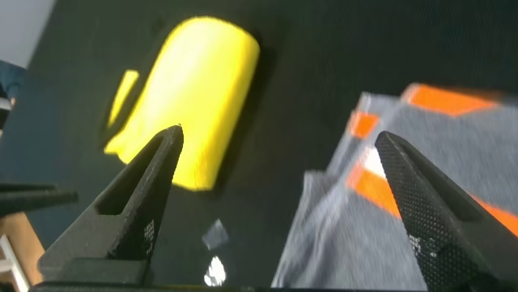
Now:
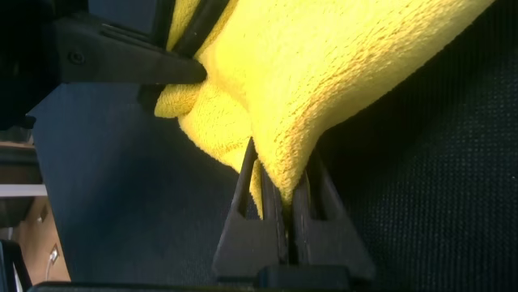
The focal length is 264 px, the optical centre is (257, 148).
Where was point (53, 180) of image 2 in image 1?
[40, 221]
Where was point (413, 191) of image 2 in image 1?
[234, 166]
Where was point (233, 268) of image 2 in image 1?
on the gripper
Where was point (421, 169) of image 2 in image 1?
[236, 156]
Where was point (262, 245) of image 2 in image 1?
on the gripper
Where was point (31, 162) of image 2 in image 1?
out of view
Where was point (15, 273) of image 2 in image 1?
out of view
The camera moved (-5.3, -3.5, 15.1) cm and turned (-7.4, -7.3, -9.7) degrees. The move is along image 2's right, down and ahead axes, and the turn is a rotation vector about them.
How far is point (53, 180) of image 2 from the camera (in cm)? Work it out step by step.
Match in image 1: (40, 221)
Lens distortion: small
With the camera's turn undone = (40, 221) rotated by (7.4, 7.3, 9.7) degrees = (89, 150)
Shift in x = 89 - 53 = 36 px
Pixels from centre = 89 - 257 = -168 px
Depth = (focal length * move right - pixels from centre * move ahead) / shift = (264 * (-5.3) - (-168) * 15.1) / 36 = (-1399.2 - (-2536.8)) / 36 = 1137.6 / 36 = 31.6 cm
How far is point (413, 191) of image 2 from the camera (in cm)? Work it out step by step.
Match in image 1: (234, 166)
Lens distortion: small
With the camera's turn undone = (234, 166) rotated by (7.4, 7.3, 9.7) degrees = (268, 131)
Shift in x = 268 - 413 = -145 px
Pixels from centre = 268 - 257 = 11 px
Depth = (focal length * move right - pixels from centre * move ahead) / shift = (264 * (-5.3) - 11 * 15.1) / (-145) = (-1399.2 - 166.1) / (-145) = -1565.3 / (-145) = 10.8 cm
